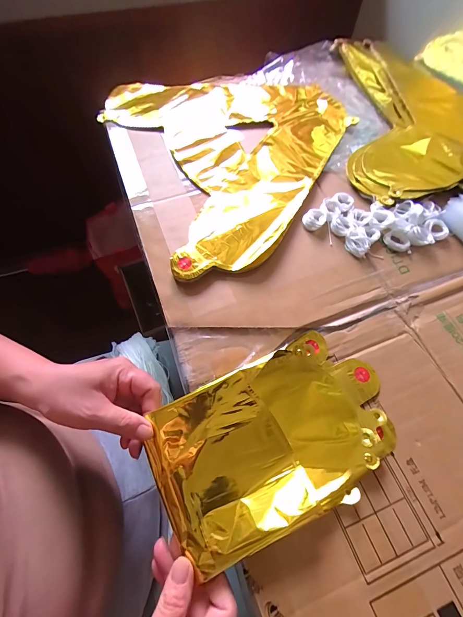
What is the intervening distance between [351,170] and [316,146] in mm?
78

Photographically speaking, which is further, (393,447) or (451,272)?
(451,272)

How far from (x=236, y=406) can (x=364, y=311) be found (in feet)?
0.594

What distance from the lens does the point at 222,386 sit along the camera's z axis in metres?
0.283

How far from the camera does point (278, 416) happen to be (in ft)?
0.928

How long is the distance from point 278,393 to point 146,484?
8.27 inches

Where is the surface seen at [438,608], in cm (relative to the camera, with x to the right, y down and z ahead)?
(15.9, 23.0, 23.0)

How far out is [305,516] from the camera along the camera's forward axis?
236 mm

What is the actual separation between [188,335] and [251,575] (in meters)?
0.211

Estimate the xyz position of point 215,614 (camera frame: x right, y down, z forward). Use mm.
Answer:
(-12, 225, 220)

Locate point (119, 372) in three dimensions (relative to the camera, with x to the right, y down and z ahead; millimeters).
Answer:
(-104, 60, 279)

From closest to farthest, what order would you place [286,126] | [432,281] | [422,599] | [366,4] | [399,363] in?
1. [422,599]
2. [399,363]
3. [432,281]
4. [286,126]
5. [366,4]

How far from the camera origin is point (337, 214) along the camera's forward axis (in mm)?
386

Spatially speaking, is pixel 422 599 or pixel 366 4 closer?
pixel 422 599

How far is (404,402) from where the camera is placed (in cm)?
29.5

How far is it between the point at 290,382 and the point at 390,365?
0.108m

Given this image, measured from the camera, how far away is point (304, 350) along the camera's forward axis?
1.012 feet

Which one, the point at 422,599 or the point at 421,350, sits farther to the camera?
the point at 421,350

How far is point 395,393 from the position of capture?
29.8cm

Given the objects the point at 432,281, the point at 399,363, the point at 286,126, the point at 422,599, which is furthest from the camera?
the point at 286,126

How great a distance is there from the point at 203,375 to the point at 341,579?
0.654 ft

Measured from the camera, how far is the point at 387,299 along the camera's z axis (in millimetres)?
346

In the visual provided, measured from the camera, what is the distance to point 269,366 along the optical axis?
299 millimetres
